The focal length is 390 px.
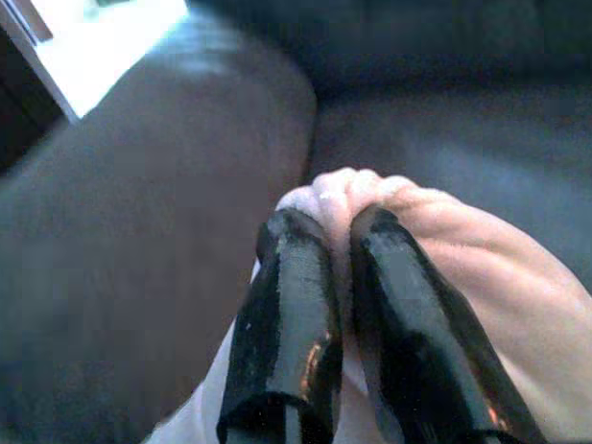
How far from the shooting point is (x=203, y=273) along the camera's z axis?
31.6 cm

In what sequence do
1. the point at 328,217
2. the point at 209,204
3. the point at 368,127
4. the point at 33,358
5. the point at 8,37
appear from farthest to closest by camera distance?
the point at 8,37 > the point at 368,127 > the point at 209,204 > the point at 33,358 > the point at 328,217

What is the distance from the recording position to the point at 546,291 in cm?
9.7

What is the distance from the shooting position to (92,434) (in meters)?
0.261

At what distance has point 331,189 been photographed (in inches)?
3.75

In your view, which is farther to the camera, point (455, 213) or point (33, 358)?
point (33, 358)

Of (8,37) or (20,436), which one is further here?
(8,37)

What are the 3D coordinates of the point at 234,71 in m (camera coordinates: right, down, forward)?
(-0.079, -0.194, 0.494)

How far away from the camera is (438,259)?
0.102 meters

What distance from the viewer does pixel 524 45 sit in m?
0.527

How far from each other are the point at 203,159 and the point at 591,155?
0.413 metres

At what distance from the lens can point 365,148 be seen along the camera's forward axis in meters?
0.500

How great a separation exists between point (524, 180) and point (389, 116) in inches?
8.08

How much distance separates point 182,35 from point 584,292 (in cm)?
59.6

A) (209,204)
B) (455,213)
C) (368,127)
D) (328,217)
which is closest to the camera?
(328,217)

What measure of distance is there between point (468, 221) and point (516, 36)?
550mm

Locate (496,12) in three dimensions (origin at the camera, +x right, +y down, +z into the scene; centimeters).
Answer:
(27.1, -28.3, 51.4)

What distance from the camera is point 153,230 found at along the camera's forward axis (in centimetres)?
31.6

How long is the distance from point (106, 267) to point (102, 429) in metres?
0.111

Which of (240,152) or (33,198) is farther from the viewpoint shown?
(240,152)

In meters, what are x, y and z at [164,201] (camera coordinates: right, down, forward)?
(-0.114, -0.018, 0.336)

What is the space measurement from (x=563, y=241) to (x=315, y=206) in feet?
1.164

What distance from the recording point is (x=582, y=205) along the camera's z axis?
371 millimetres
